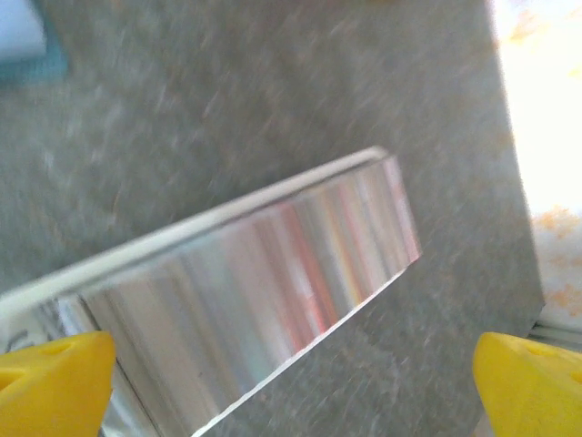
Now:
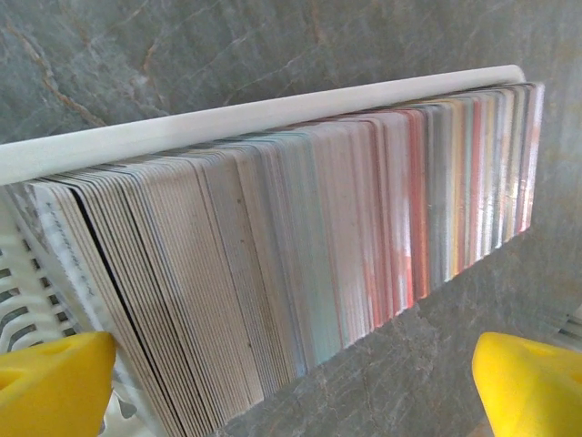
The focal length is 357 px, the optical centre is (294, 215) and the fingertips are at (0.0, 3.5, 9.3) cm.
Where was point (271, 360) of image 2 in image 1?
[219, 384]
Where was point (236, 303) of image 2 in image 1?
[185, 346]
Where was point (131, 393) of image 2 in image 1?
[122, 415]
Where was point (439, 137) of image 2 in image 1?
[313, 213]
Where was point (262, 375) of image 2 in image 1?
[214, 395]
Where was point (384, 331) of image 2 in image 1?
[339, 362]
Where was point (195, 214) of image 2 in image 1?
[149, 298]
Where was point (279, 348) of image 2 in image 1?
[223, 374]
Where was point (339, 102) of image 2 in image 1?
[234, 209]
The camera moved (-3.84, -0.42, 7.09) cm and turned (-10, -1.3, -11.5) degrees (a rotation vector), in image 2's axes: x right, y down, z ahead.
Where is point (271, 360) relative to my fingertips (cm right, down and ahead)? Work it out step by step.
In image 1: (219, 384)
Lens distortion: small
Corrected for the turn = (219, 384) rotated by (10, 1.3, 11.5) degrees = (207, 297)
Shift in x = 207 - 271 = -64 px
Pixels from centre = 207 - 294 = -87 px
Depth = (focal length * move right - pixels from centre * move ahead) / shift = (357 * (-3.84) - (-87) * 7.09) / (-64) = (-1370.88 - (-616.83)) / (-64) = -754.05 / (-64) = 11.8 cm
Right of the camera = (x - centre x) * depth / focal length = (271 - 294) * 11.8 / 357 = -0.8 cm
Down from the camera = (y - centre y) * depth / focal length = (360 - 215) * 11.8 / 357 = 4.8 cm
From the fingertips = (right, down, depth) - fingertips = (-0.8, 4.8, 11.8) - (0.0, 3.5, 9.3) = (-0.8, 1.3, 2.5) cm
Would the fingertips close on that exact spot? no
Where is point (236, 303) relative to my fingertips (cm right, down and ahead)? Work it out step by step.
In image 1: (185, 346)
Lens distortion: small
Corrected for the turn = (185, 346) rotated by (10, 1.3, 11.5) degrees = (181, 257)
Shift in x = 181 - 236 = -55 px
Pixels from centre = 181 - 294 = -113 px
Depth = (focal length * move right - pixels from centre * move ahead) / shift = (357 * (-3.84) - (-113) * 7.09) / (-55) = (-1370.88 - (-801.17)) / (-55) = -569.71 / (-55) = 10.4 cm
Right of the camera = (x - centre x) * depth / focal length = (236 - 294) * 10.4 / 357 = -1.7 cm
Down from the camera = (y - centre y) * depth / focal length = (303 - 215) * 10.4 / 357 = 2.6 cm
From the fingertips = (right, down, depth) - fingertips = (-1.7, 2.6, 10.4) - (0.0, 3.5, 9.3) = (-1.7, -0.9, 1.1) cm
Would the fingertips close on that exact spot? maybe
